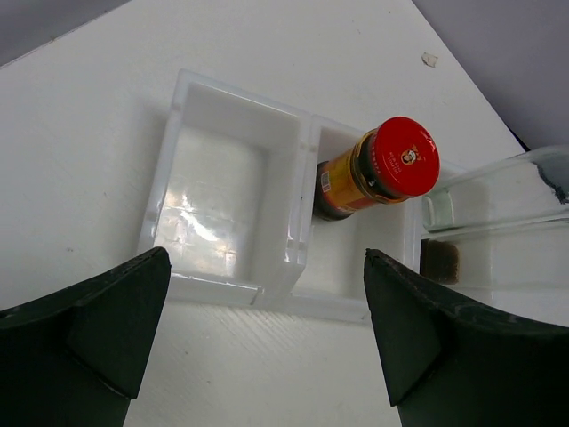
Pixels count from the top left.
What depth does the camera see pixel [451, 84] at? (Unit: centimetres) 52.0 cm
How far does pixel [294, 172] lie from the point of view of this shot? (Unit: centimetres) 30.0 cm
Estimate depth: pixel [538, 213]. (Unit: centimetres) 28.9 cm
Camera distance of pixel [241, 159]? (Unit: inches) 14.3 in
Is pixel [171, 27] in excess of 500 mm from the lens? No
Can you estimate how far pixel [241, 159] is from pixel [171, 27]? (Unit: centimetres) 15.8 cm
